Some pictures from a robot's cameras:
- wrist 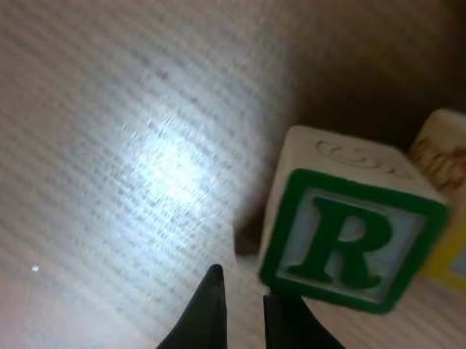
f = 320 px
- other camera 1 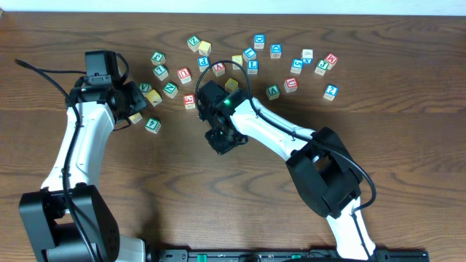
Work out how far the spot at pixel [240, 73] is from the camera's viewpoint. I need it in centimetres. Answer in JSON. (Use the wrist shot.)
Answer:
{"answer_cm": 8.1}
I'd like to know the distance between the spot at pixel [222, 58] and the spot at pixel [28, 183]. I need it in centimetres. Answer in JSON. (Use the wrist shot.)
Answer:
{"answer_cm": 8.0}
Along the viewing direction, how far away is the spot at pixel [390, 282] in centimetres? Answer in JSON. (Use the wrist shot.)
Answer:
{"answer_cm": 6.5}
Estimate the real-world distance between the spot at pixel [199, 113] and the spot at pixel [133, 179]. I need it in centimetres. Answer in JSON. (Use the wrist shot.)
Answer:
{"answer_cm": 3.1}
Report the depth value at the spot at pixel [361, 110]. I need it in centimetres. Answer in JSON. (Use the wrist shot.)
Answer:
{"answer_cm": 8.0}
